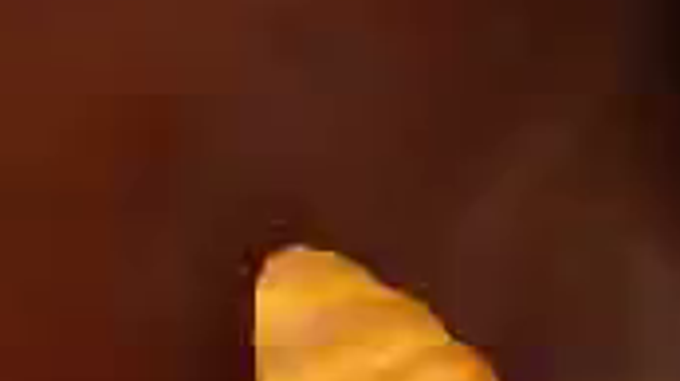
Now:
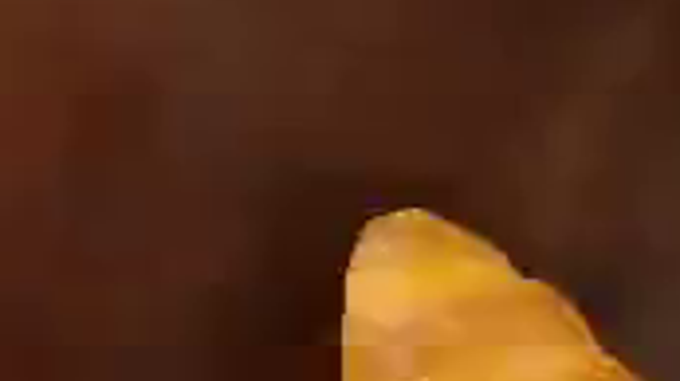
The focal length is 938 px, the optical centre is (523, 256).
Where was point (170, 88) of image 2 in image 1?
[220, 135]
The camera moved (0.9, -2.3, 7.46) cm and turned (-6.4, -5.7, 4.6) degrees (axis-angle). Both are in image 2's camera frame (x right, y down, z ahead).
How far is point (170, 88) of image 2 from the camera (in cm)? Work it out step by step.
In image 1: (220, 135)
Lens distortion: small
Without the rotation = (220, 135) rotated by (6.4, 5.7, -4.6) degrees = (303, 52)
Parallax in x = 303 - 170 = 133 px
Pixels from centre = 303 - 523 = -220 px
Depth = (focal length * move right - pixels from centre * move ahead) / parallax = (938 * 0.9 - (-220) * 7.46) / 133 = (844.2 - (-1641.2)) / 133 = 2485.4 / 133 = 18.7 cm
